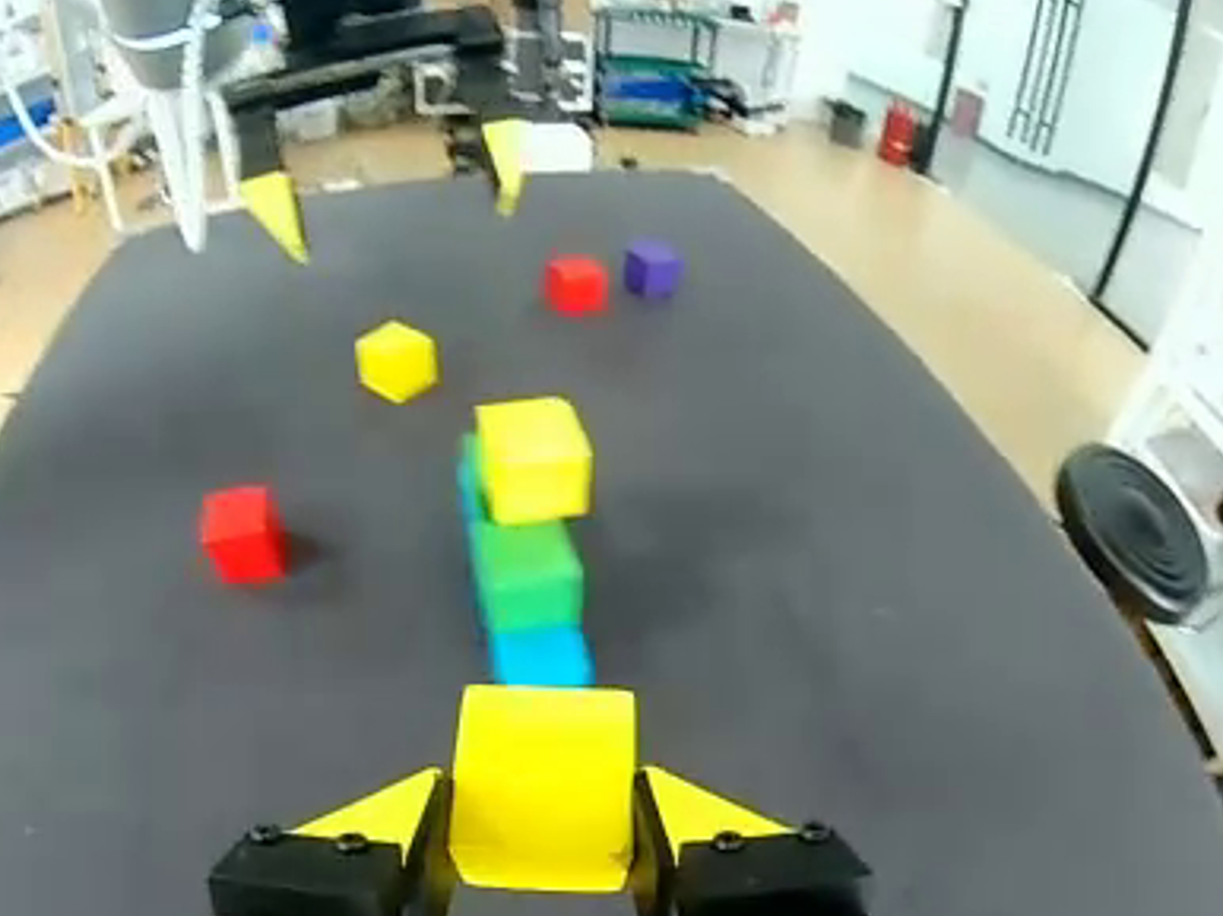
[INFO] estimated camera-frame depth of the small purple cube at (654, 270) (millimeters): 449
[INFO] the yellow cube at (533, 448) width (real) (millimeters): 36
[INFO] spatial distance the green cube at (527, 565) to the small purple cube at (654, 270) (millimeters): 310
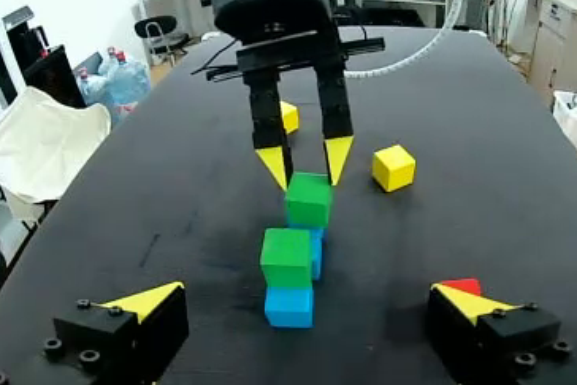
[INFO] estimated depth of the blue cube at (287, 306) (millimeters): 210
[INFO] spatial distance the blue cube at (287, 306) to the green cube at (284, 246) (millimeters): 41
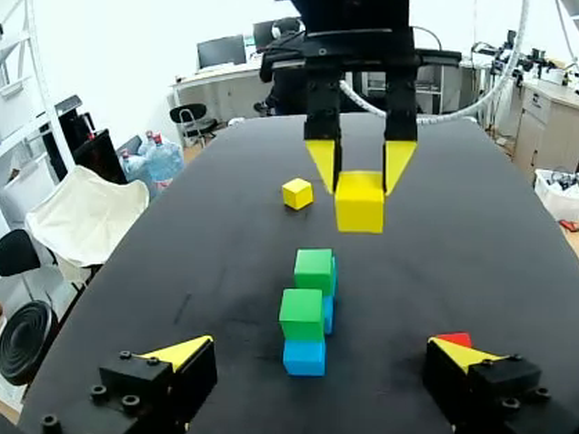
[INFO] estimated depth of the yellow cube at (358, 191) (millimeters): 185
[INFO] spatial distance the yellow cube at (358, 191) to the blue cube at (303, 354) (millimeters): 128
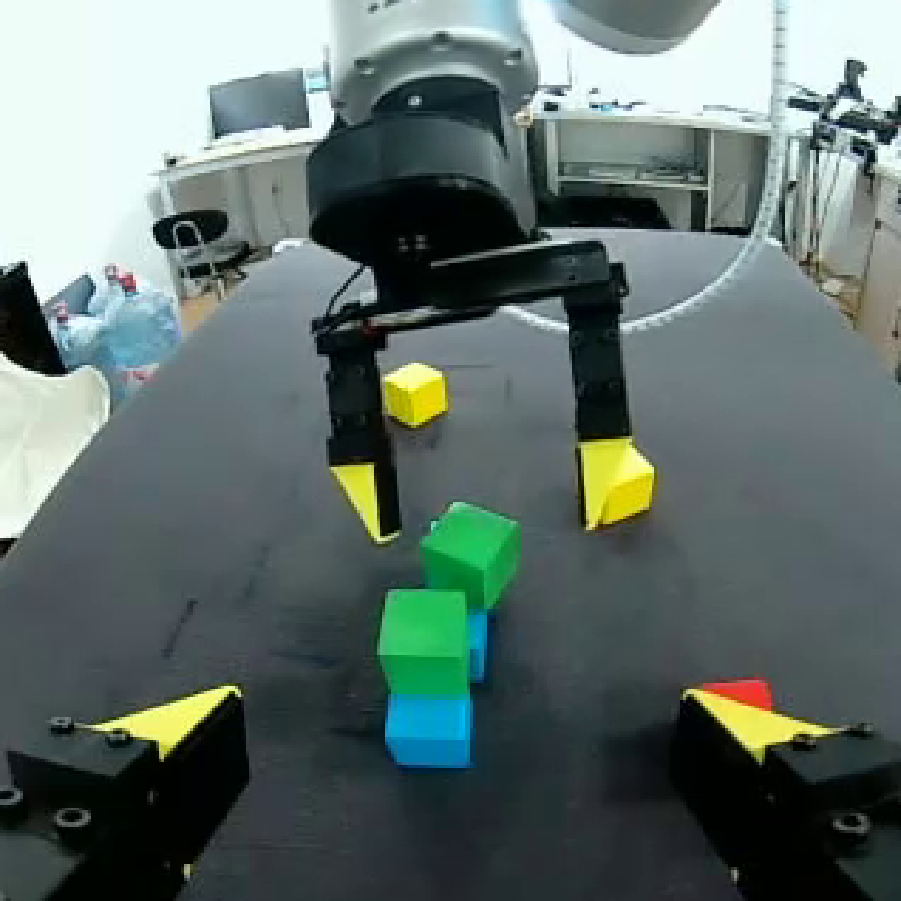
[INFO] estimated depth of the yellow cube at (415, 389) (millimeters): 394
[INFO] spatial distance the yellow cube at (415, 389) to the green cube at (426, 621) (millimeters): 211
